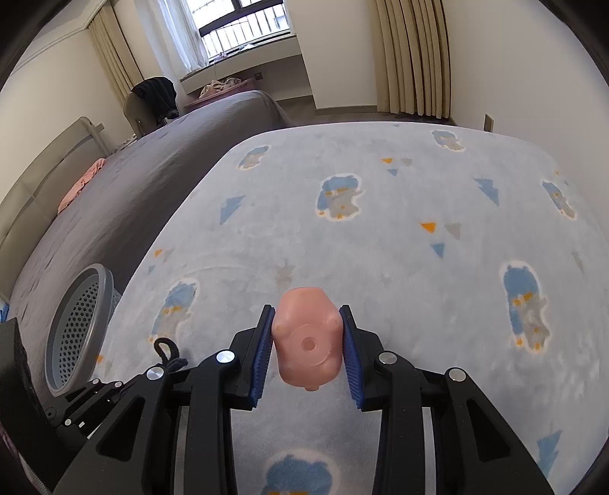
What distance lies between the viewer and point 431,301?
0.163 metres

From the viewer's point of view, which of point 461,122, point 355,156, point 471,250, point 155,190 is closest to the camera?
point 471,250

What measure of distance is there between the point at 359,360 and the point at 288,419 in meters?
0.101

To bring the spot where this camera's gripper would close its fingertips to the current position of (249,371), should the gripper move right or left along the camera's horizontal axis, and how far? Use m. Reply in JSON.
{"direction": "left", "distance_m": 0.020}

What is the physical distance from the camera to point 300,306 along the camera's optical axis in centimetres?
10.3

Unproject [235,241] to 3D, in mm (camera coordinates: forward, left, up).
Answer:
(257, 80, 21)

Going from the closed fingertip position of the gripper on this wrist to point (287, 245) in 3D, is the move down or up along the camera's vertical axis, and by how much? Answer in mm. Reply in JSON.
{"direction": "up", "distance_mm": 51}

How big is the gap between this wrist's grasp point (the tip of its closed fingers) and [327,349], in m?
0.035

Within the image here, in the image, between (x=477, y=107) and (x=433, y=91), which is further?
(x=433, y=91)

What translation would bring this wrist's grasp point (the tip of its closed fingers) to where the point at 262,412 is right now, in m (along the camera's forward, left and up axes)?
(0.013, 0.033, -0.073)

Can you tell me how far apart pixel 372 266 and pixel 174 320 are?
0.201 metres

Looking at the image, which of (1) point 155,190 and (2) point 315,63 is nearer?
(1) point 155,190

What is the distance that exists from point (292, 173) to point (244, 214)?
9.6 cm

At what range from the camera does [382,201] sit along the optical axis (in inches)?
9.53

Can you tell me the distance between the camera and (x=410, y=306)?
166 mm

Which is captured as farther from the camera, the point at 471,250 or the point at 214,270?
the point at 214,270

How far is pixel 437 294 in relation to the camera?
0.165 m

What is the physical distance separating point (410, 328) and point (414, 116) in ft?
5.692

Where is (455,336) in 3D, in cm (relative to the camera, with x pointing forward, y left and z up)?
(14.1, -11.1, -5.6)

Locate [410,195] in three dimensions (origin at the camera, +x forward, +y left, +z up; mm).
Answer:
(239, -117, 72)

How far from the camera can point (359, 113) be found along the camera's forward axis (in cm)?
151.8

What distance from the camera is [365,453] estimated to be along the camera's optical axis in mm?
109

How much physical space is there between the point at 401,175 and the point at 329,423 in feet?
0.906

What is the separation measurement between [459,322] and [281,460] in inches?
6.46

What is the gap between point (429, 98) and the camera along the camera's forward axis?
44.64 inches

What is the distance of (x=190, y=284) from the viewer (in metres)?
0.233

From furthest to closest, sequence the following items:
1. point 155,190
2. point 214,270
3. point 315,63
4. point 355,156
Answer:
point 315,63
point 155,190
point 355,156
point 214,270
